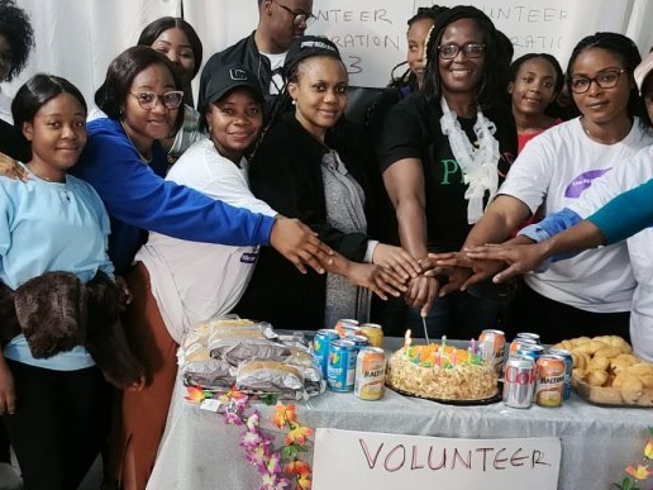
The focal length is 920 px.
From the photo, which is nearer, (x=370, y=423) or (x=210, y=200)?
(x=370, y=423)

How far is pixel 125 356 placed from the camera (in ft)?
6.88

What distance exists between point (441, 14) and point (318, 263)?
1219mm

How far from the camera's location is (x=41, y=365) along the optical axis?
2045 mm

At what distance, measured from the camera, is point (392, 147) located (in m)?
2.55

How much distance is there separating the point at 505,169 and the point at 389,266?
62 centimetres

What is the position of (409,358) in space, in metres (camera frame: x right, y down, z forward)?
(0.17, 0.24, 1.96)

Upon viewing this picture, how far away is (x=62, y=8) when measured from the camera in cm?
343

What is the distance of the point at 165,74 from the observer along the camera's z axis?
2.31 m

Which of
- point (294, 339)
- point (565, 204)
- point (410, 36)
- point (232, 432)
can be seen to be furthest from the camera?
point (410, 36)

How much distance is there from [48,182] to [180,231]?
0.33 meters

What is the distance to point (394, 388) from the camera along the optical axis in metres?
1.96

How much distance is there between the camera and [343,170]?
8.17ft

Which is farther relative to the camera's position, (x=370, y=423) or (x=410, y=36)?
(x=410, y=36)

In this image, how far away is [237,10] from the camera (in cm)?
352

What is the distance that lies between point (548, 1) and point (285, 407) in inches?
98.5

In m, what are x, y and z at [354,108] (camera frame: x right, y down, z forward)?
(0.09, -0.49, 3.39)

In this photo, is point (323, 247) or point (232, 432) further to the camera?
point (323, 247)

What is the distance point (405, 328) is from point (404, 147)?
0.51 meters

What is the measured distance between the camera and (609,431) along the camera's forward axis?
191 cm

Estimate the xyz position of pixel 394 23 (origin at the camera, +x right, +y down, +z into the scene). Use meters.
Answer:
(0.25, -0.84, 3.61)

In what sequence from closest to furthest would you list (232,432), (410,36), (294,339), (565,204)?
(232,432), (294,339), (565,204), (410,36)

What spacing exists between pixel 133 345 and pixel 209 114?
0.61 meters
